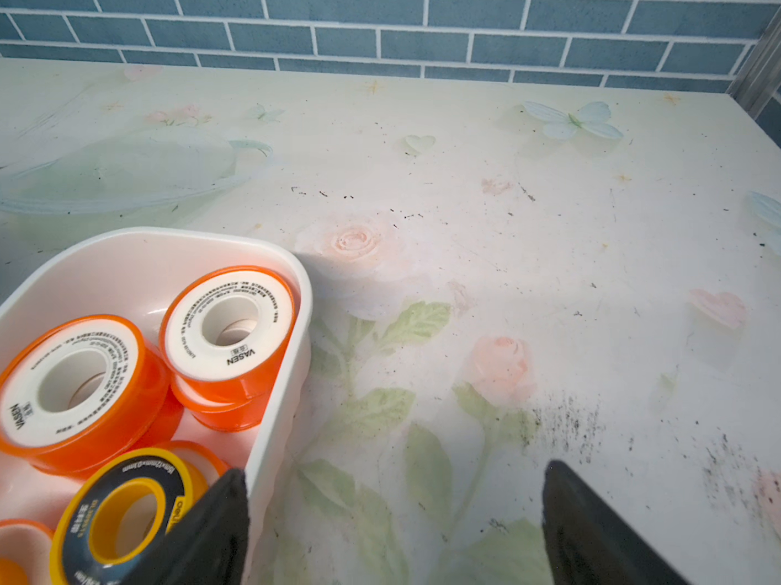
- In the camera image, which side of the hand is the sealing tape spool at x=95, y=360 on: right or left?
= left
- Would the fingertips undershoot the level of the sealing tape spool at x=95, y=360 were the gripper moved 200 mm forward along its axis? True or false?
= False
